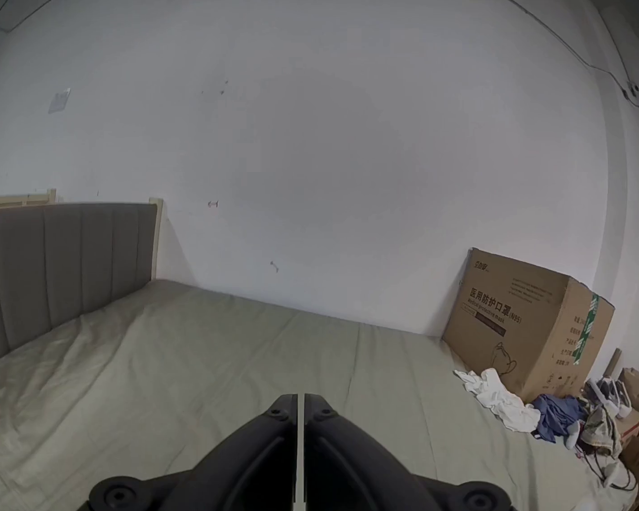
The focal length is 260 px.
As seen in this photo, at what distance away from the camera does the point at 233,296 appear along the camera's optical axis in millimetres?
1104

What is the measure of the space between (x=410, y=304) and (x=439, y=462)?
84.9 centimetres

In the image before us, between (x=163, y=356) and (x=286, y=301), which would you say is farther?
(x=286, y=301)

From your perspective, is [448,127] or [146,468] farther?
[448,127]

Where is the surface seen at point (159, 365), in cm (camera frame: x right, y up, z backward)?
(-38.3, -25.4, -49.1)

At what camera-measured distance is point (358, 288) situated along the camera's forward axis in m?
1.163

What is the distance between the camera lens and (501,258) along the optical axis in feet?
3.041

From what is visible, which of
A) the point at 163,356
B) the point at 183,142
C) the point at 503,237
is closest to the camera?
the point at 163,356

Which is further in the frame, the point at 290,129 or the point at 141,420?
the point at 290,129

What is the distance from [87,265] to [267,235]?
732mm

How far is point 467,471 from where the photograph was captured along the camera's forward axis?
351mm

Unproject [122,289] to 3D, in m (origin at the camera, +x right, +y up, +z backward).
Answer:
(-0.770, -0.111, -0.800)

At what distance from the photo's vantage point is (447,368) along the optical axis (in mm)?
854

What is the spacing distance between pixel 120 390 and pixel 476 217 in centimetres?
150.3

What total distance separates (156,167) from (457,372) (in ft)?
5.244

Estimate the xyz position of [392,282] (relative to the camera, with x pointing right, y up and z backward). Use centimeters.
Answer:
(34.3, -12.2, -116.6)

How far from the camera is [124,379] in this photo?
1.299ft

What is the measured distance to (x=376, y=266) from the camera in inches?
45.39

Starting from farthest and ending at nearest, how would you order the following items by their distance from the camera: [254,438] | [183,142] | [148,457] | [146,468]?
[183,142], [148,457], [146,468], [254,438]

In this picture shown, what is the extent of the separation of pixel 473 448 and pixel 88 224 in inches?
49.11

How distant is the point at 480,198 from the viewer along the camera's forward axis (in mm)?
1124

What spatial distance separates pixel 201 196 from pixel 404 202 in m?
0.917

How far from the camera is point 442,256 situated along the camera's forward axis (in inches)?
45.71
